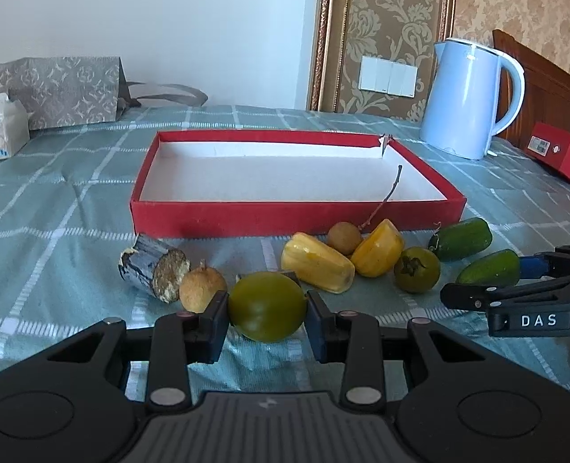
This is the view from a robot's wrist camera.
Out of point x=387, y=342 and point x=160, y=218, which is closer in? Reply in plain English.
Going with point x=387, y=342.
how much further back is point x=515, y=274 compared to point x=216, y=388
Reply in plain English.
0.070 m more distance.
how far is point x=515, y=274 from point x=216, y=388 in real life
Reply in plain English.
About 0.236 m, straight-line.
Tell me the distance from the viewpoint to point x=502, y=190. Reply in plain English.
Estimated at 0.450 m.
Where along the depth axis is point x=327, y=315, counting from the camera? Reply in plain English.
Maybe 0.110 m.
